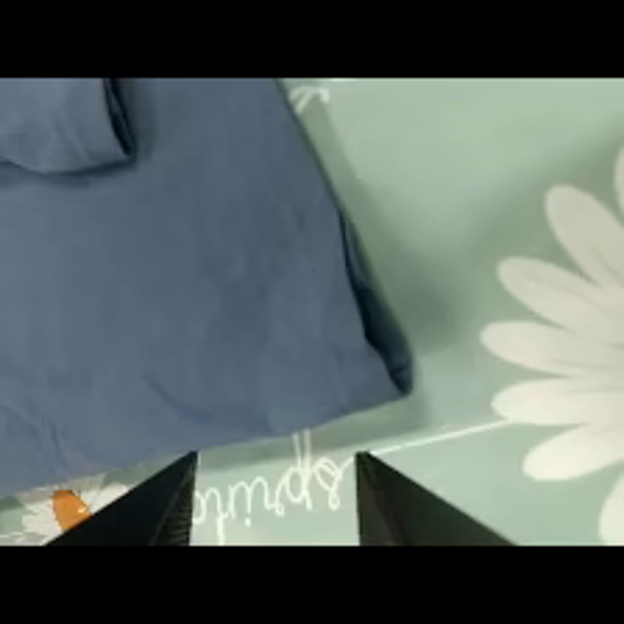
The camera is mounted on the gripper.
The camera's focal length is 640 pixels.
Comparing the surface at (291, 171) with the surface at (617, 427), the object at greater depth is the surface at (291, 171).
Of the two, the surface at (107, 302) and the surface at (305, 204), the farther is the surface at (107, 302).
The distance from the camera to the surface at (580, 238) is 17.0 centimeters.
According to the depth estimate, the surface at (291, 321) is 23.9 centimeters from the camera.
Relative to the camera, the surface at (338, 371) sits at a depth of 23.2 centimeters.
